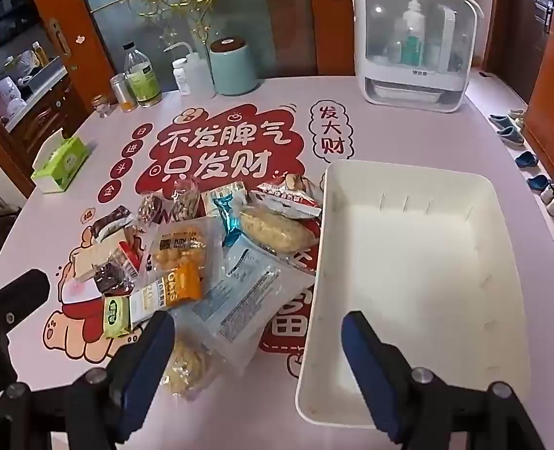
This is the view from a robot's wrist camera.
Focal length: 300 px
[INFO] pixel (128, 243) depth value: 42.8 centimetres
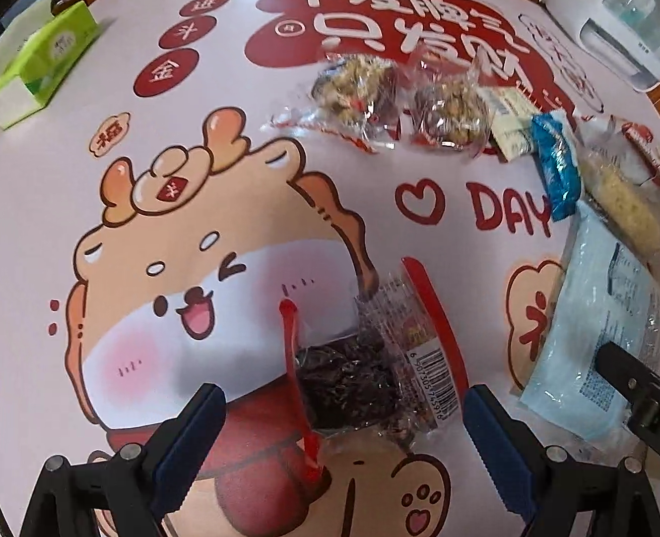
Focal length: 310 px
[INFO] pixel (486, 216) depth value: 16.1 centimetres
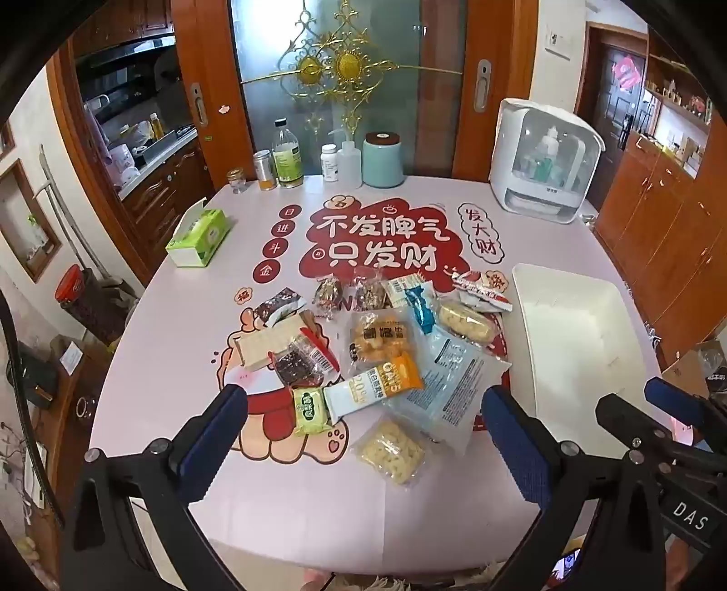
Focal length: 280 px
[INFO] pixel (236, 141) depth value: 65.4 centimetres
